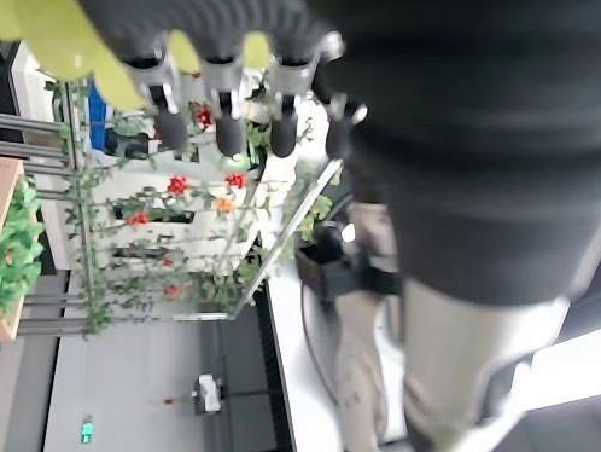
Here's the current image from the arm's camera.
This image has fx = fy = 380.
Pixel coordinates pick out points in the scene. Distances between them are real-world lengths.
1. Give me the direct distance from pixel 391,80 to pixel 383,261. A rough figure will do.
21 cm
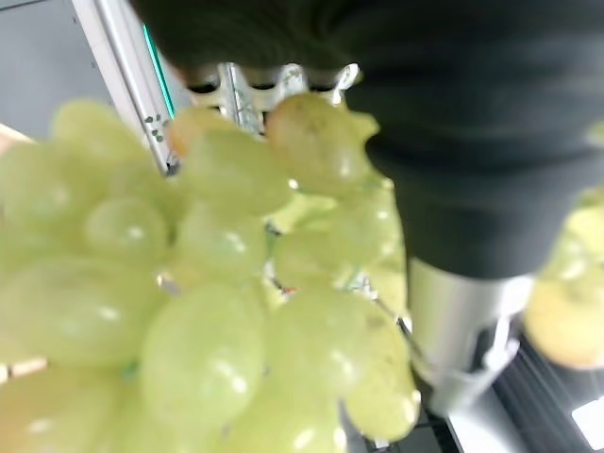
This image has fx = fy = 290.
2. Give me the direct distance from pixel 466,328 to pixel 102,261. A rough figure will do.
10 cm
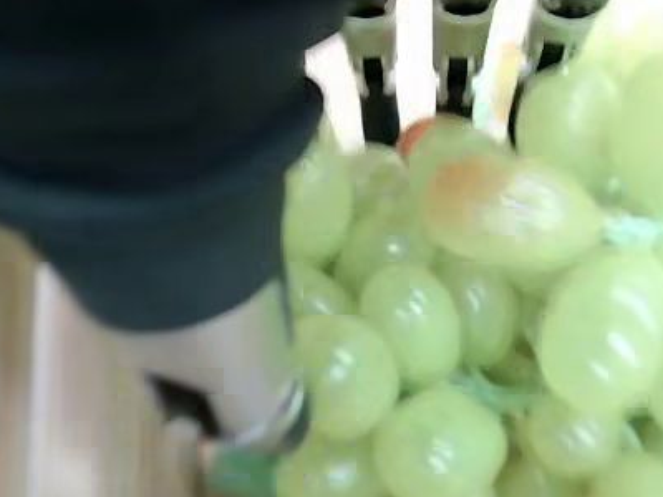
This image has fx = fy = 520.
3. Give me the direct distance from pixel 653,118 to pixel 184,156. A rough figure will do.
8 cm
